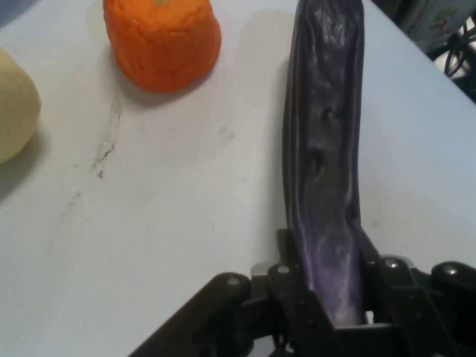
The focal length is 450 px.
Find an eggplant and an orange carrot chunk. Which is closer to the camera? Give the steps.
Eggplant: at (327, 171), depth ≈ 17.4 cm
Orange carrot chunk: at (162, 41), depth ≈ 23.4 cm
Compare the depths: 17.4 < 23.4
Closer to the camera: eggplant
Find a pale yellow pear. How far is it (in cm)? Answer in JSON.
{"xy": [11, 111], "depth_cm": 20.8}
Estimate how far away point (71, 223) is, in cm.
23.7
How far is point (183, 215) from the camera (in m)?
0.242
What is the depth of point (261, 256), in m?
0.238
